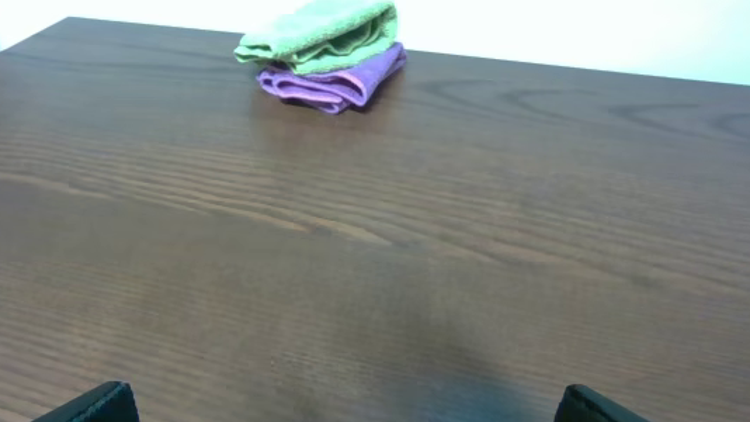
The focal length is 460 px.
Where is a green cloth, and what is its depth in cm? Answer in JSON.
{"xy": [340, 31], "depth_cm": 43.9}
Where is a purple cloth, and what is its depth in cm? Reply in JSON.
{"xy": [330, 90], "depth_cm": 43.9}
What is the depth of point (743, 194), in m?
0.37
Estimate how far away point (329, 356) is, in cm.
26.1
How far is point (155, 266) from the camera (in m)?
0.31
